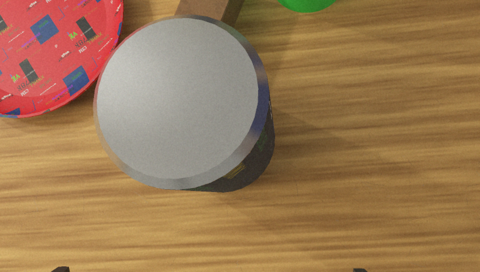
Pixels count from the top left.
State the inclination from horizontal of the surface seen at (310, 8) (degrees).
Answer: About 88 deg
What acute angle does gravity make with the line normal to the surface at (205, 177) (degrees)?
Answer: About 45 deg
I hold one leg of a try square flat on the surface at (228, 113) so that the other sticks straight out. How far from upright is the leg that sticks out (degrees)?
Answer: About 0 deg
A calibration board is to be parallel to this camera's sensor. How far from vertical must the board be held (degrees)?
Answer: About 78 deg
